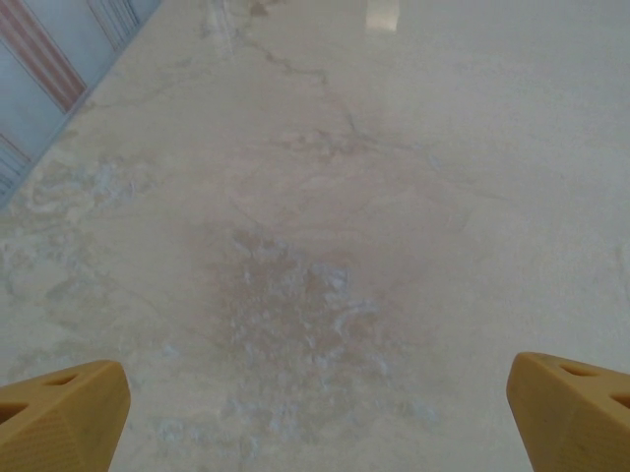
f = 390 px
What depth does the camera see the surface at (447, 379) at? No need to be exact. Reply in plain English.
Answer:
The camera is 186 mm from the surface at (447, 379).
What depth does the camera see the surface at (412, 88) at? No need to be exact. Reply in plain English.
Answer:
The camera is 275 mm from the surface at (412, 88).
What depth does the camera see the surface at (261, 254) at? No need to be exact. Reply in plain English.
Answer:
The camera is 223 mm from the surface at (261, 254).
